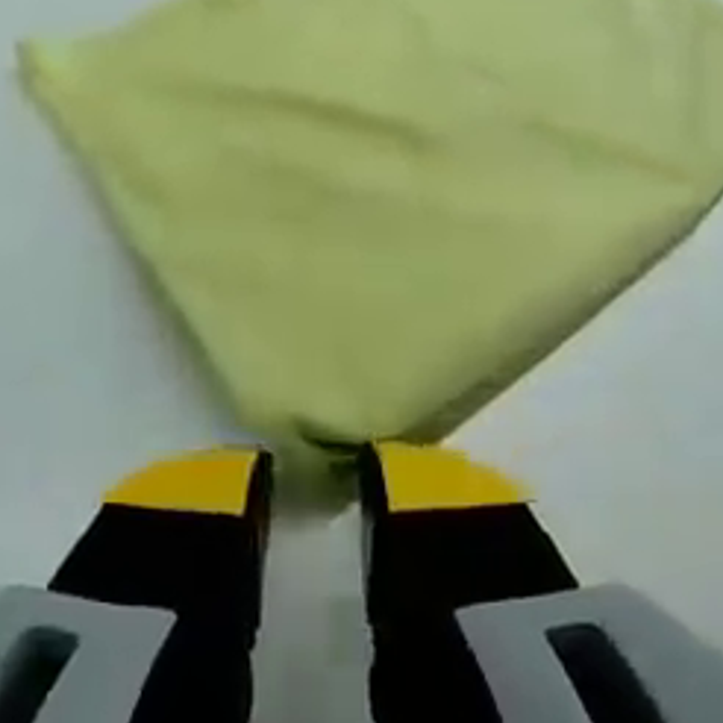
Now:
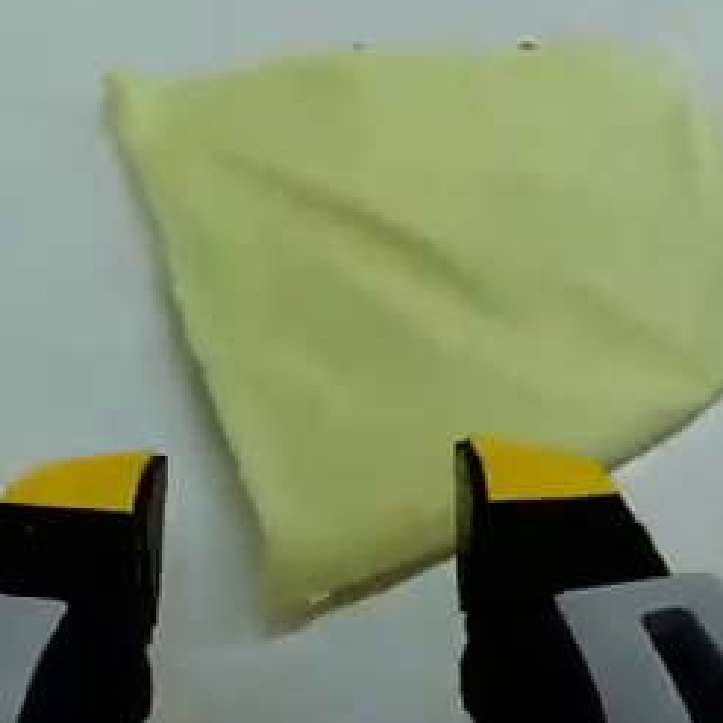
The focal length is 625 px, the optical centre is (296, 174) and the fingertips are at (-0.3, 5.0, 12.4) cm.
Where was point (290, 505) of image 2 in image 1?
[272, 380]
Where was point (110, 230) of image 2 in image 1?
[43, 178]
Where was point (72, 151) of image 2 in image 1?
out of view
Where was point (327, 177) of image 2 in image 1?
[250, 78]
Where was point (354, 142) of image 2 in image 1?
[271, 43]
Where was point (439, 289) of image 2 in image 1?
[390, 151]
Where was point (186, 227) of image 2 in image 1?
[118, 154]
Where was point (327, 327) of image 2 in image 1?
[280, 205]
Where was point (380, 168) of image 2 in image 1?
[302, 60]
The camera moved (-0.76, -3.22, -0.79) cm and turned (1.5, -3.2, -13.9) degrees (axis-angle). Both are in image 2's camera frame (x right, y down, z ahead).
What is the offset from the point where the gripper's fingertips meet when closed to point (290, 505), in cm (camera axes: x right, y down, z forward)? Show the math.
Match in image 1: (272, 380)
Lens distortion: too large to triangulate
Estimated depth ≈ 14.6 cm
Right of the camera ≈ -0.2 cm
Down from the camera ≈ 8.6 cm
From the fingertips = (right, down, depth) - fingertips = (-0.2, 8.6, 14.6) - (-0.3, 5.0, 12.4) = (0.1, 3.6, 2.2) cm
Between the fingers? no
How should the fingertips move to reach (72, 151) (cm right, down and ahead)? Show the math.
Match in image 1: out of view, so can't triangulate
Estimated depth ≈ 23.1 cm
Right of the camera ≈ -8.7 cm
Down from the camera ≈ -0.9 cm
From the fingertips = (right, down, depth) - fingertips = (-8.7, -0.9, 23.1) - (-0.3, 5.0, 12.4) = (-8.4, -5.9, 10.7) cm
Between the fingers? no
